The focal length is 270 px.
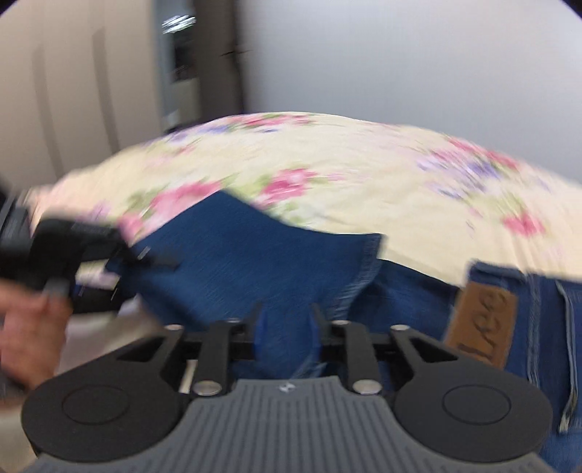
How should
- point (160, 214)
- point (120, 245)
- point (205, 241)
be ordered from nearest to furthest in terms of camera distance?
point (120, 245) < point (205, 241) < point (160, 214)

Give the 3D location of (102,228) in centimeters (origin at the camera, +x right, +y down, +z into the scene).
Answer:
(-16.3, -1.4, 19.5)

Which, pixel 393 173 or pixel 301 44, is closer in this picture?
pixel 393 173

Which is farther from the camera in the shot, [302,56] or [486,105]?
[302,56]

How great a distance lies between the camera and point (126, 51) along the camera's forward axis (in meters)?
1.19

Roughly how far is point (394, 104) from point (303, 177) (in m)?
1.58

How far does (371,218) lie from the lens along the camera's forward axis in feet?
1.23

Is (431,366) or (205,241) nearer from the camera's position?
(431,366)

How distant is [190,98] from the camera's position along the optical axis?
333.2 cm

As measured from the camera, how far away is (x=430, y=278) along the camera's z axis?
25.2 centimetres

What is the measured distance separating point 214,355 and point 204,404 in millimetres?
22

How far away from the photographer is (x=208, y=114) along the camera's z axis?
8.569ft

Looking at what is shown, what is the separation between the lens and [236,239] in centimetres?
28.9

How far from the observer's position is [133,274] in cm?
23.1

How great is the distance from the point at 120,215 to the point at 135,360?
0.46 m

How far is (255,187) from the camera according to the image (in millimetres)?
462

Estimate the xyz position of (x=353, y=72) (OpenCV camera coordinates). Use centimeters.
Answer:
(46.6, -125.7, 166.0)

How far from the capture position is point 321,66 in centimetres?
177.1

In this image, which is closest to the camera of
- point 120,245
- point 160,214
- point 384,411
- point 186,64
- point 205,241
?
point 384,411

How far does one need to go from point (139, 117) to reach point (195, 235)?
1.70m

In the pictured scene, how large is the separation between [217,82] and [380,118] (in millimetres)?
1608

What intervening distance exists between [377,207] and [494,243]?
0.19 metres

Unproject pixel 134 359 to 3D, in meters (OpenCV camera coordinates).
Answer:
(-0.048, 0.036, 0.069)
